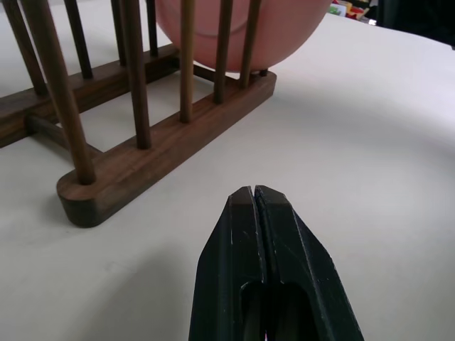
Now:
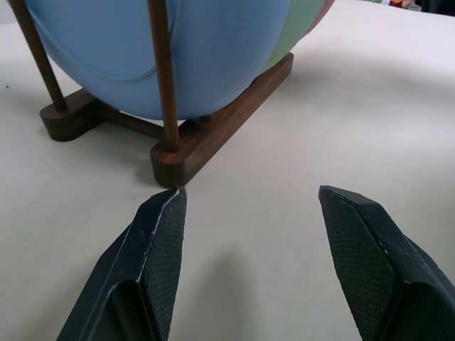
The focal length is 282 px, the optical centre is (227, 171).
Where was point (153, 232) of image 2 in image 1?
on the gripper
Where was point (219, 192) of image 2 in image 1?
[200, 242]
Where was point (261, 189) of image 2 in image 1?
hidden
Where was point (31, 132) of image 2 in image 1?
out of view
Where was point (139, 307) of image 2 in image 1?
on the gripper
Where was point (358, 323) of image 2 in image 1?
on the gripper
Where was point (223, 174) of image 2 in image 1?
[203, 216]
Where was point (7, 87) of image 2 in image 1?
out of view
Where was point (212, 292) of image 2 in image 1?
out of view
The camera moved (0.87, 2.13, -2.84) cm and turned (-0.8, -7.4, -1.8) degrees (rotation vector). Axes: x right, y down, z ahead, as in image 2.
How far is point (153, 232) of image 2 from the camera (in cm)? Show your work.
Same point in image 1: it moves with the camera, so can't triangulate
Depth ≈ 6.8 cm
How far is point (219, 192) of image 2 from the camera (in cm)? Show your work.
Same point in image 1: (200, 242)
Lens distortion: small
Corrected for the turn = (200, 242) rotated by (0.8, 7.4, 1.8) degrees = (234, 237)
Disparity in y = 237 - 192 = 45 px
Pixels from centre = 237 - 171 = 66 px
Depth = (focal length × move down - pixels from centre × move ahead) / disparity = (282 × 2.13 - 66 × (-2.84)) / 45 = (600.66 - (-187.44)) / 45 = 788.1 / 45 = 17.5 cm
